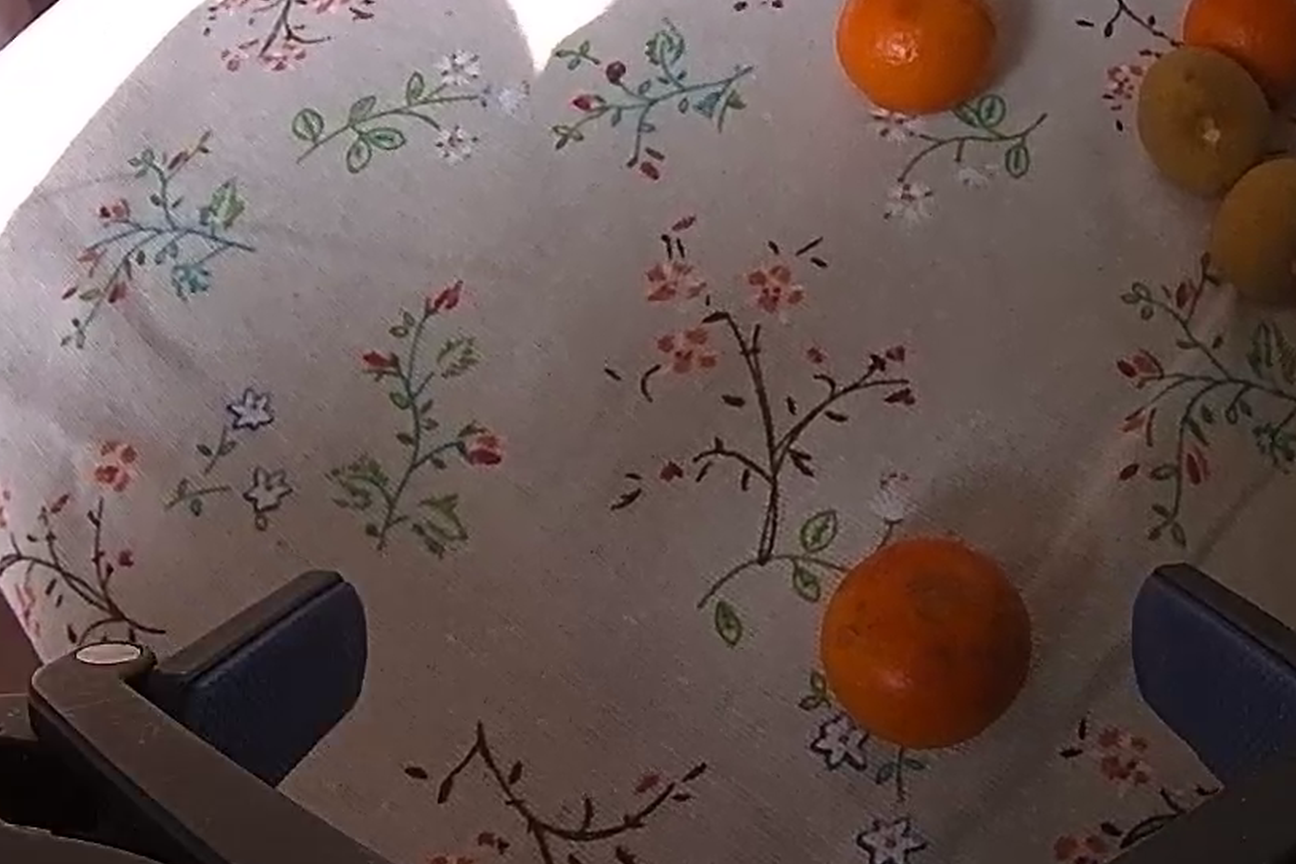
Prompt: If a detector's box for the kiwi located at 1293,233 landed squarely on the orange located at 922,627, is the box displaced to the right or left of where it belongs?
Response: Left.

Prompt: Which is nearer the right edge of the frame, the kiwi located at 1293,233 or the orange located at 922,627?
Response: The kiwi.

